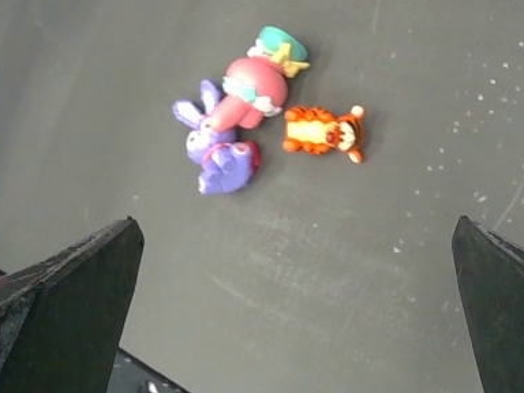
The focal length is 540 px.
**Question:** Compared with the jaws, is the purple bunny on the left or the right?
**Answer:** left

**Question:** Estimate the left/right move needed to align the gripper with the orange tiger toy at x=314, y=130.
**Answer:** right: 0.7 cm

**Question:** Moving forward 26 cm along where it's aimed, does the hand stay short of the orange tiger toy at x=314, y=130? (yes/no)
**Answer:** no

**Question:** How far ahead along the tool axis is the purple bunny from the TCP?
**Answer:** 13.7 cm

